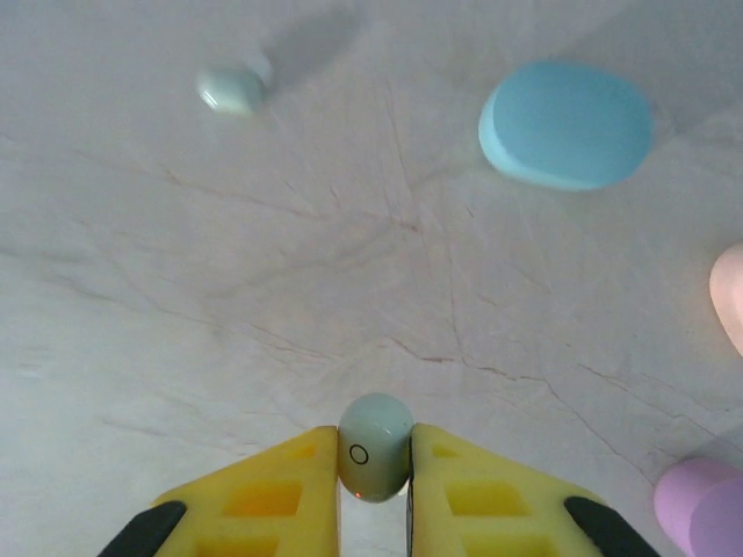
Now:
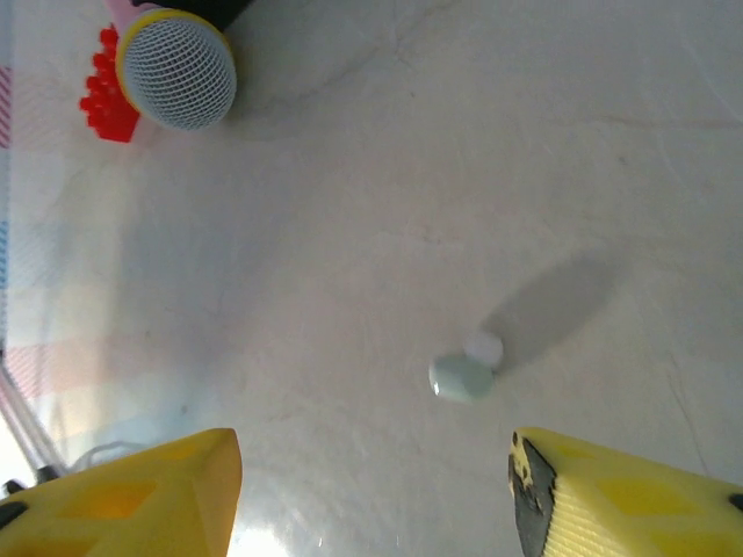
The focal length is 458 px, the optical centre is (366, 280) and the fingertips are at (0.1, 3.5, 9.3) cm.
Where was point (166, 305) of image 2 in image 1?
out of view
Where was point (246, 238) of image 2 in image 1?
out of view
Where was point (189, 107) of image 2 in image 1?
out of view
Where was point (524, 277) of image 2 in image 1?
[293, 20]
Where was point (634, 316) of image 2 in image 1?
[367, 54]
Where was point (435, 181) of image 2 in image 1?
out of view
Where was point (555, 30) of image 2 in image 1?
out of view
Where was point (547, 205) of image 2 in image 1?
out of view
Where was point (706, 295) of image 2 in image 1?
[410, 43]
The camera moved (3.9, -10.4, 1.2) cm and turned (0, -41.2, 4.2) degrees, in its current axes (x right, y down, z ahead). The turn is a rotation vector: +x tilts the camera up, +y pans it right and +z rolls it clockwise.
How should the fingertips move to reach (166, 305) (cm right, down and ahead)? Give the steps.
Match in image 1: out of view, so can't triangulate
Estimated depth ~ 28.9 cm
Right of the camera = (x - centre x) * depth / focal length = (166 - 366) * 28.9 / 458 = -12.6 cm
Down from the camera = (y - centre y) * depth / focal length = (305 - 280) * 28.9 / 458 = 1.6 cm
Offset = (right, down, depth) - fingertips = (-12.6, 1.6, 28.9) - (0.1, 3.5, 9.3) = (-12.7, -1.9, 19.6) cm
Between the fingers? no
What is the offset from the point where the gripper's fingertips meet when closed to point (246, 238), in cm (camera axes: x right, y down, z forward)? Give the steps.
Match in image 1: out of view, so can't triangulate
Estimated depth ~ 23.2 cm
Right of the camera = (x - centre x) * depth / focal length = (246 - 366) * 23.2 / 458 = -6.1 cm
Down from the camera = (y - centre y) * depth / focal length = (238 - 280) * 23.2 / 458 = -2.1 cm
Offset = (right, down, depth) - fingertips = (-6.1, -2.1, 23.2) - (0.1, 3.5, 9.3) = (-6.2, -5.6, 13.9) cm
Between the fingers? no
